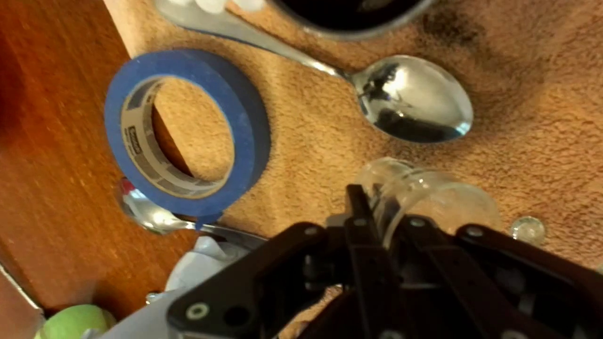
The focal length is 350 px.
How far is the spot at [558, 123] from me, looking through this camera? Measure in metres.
Looks like 0.185 meters.
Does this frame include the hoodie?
no
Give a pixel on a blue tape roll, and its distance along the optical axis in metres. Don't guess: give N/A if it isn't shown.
[252, 127], 0.202 meters
